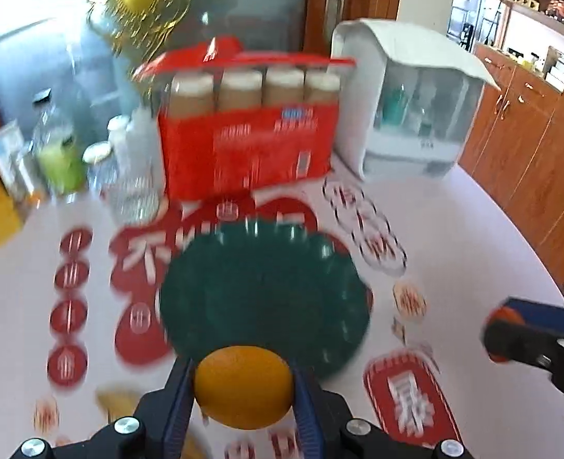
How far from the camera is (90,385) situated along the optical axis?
266mm

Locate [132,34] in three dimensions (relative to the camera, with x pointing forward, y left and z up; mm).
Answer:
(439, 239, 355)

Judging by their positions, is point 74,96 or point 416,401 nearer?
point 416,401

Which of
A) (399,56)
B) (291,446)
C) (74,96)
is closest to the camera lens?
(291,446)

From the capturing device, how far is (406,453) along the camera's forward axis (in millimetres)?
68

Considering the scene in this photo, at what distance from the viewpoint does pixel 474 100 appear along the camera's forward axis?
19.85 inches

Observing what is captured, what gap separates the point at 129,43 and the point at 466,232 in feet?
2.27

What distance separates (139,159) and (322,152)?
0.977ft

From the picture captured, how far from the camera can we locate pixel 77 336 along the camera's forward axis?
0.30 metres

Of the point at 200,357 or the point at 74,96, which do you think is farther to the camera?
the point at 74,96

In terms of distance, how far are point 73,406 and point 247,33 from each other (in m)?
0.64

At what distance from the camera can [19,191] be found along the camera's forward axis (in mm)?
441

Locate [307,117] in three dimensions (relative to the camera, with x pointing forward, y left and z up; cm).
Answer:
(46.2, -4.1, 17.0)

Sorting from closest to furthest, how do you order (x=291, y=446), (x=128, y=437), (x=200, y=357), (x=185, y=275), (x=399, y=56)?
(x=128, y=437) → (x=291, y=446) → (x=200, y=357) → (x=185, y=275) → (x=399, y=56)

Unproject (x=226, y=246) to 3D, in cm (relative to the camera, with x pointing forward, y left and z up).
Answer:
(40.9, 7.2, -2.2)

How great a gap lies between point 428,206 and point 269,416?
1.850 ft

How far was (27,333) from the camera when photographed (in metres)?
0.29

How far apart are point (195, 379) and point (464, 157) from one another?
7.879ft

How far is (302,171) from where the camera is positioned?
54.2 centimetres

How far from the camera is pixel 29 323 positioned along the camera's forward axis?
0.993 ft

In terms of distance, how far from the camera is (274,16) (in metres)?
0.51

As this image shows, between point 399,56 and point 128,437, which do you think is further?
point 399,56

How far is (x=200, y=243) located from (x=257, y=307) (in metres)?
0.11
